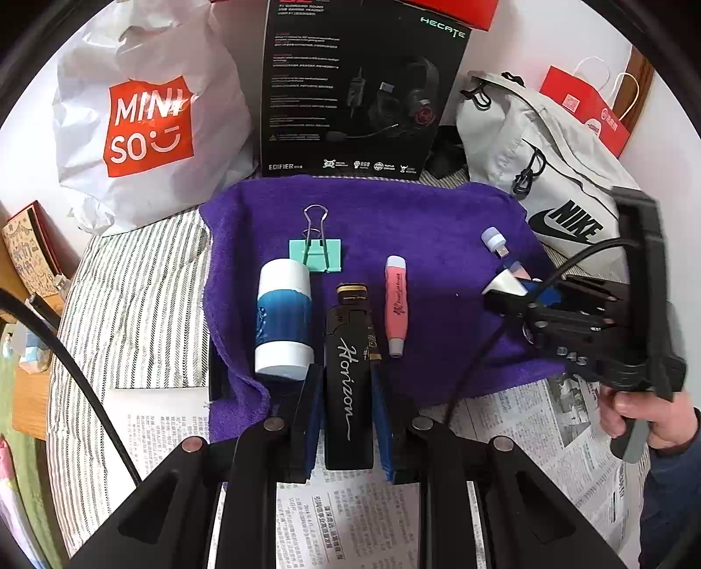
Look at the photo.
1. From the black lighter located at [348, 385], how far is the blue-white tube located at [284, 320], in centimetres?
roughly 6.1 cm
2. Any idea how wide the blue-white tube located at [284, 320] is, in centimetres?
Approximately 3.3 cm.
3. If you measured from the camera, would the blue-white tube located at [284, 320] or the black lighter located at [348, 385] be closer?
Pretty sure it's the black lighter.
